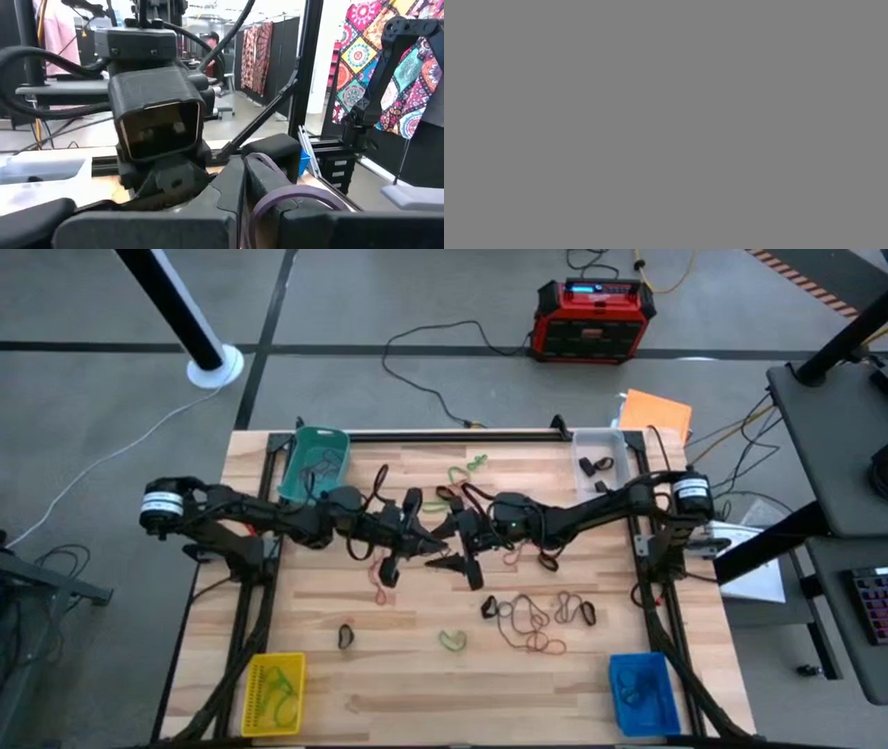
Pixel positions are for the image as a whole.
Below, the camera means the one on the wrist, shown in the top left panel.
Distance of pixel x=23, y=163 from camera < 0.9 m? (yes/no)

Yes

What's the distance to pixel x=359, y=50 from the camera position in m? Round it.

2.4 m

Estimate how far from the lens pixel x=430, y=67 is. I need it in m. Round it.

1.7 m

Pixel x=186, y=94 and pixel x=411, y=172: which of them is farther from the lens?

Pixel x=411, y=172

How far is pixel x=411, y=172 away from pixel x=83, y=187 in m? Round it.

2.4 m

Distance from camera to pixel x=83, y=187: does it exceed 0.23 m? (yes/no)

Yes

Has pixel x=356, y=25 got more than 4 m of space between it and the camera? (yes/no)

No

how far is it pixel x=186, y=94 to pixel x=23, y=163
I need it in m. Round it.

0.6 m

